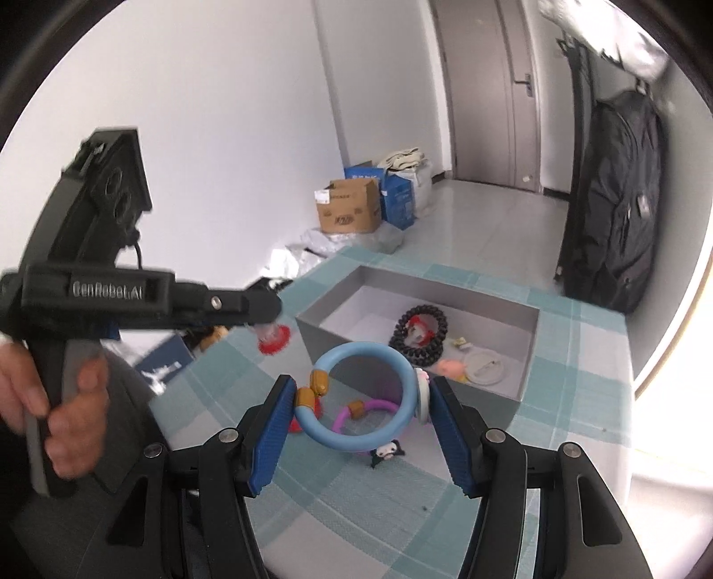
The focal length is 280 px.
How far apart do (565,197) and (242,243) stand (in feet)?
7.956

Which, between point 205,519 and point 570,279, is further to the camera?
point 570,279

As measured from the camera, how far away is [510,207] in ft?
5.413

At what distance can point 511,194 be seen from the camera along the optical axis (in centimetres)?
189.1

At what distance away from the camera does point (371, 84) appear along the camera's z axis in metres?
1.260

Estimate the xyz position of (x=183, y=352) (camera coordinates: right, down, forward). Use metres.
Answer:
(-0.588, 0.141, 0.754)

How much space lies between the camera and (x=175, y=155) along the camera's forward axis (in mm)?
683

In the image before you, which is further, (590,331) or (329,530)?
(590,331)

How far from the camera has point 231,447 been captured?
0.066 m

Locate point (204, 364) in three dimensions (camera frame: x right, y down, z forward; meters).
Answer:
(-0.184, 0.063, 0.276)

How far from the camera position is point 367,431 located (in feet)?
0.649

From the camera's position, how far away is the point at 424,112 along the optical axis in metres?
1.784

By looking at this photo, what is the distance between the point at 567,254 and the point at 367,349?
1.826 ft

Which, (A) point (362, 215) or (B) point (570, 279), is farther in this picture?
(A) point (362, 215)

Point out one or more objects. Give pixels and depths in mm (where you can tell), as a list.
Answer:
- pink charm (450,368): 207 mm
- grey box (414,285): 253 mm
- white round badge (483,364): 225 mm
- black beaded bracelet (419,338)
- light blue bangle (401,369)
- teal check cloth (579,401): 173 mm

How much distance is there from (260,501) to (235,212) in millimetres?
1066

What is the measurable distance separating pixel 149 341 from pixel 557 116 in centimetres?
292.1

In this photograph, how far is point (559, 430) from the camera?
160mm
